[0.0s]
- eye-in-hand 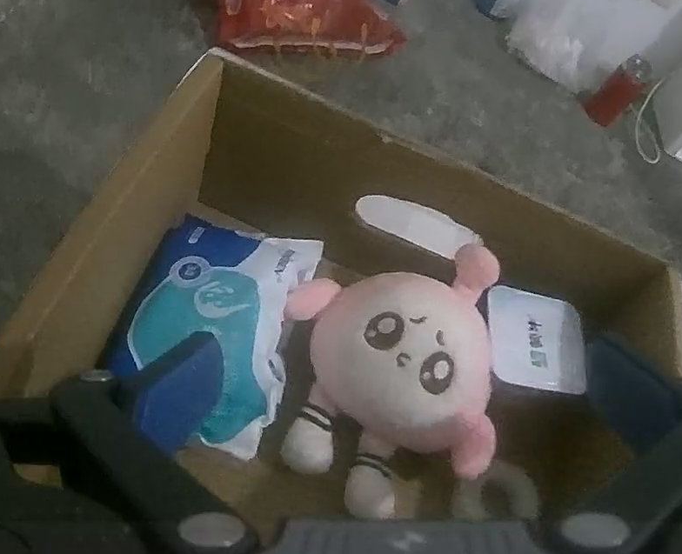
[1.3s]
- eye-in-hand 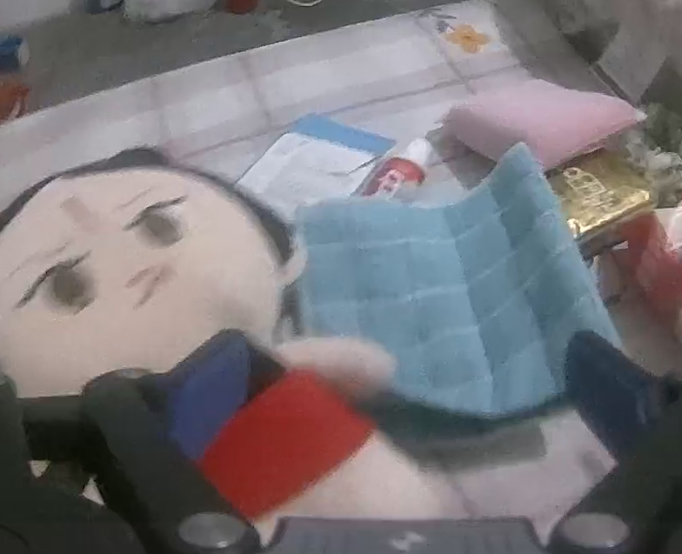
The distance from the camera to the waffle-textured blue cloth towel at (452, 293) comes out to 31.9 cm.
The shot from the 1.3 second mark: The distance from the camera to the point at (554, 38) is 49.2 cm.
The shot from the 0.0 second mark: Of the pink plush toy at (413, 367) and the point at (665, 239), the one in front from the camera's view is the pink plush toy at (413, 367).
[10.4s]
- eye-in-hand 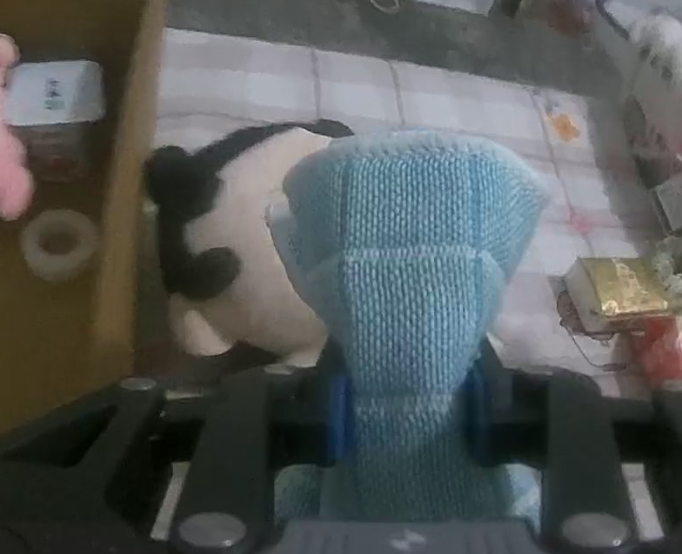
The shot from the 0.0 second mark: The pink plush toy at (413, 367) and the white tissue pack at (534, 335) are 8.6 cm apart.
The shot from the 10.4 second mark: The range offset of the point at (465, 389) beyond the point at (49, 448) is 3.3 cm.
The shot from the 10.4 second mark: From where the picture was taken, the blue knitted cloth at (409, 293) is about 12.8 cm away.
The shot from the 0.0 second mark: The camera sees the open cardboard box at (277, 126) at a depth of 35.0 cm.
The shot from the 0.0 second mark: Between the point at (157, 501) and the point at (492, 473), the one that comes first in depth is the point at (157, 501).
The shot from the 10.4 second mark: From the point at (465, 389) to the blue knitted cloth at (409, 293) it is 2.3 cm.
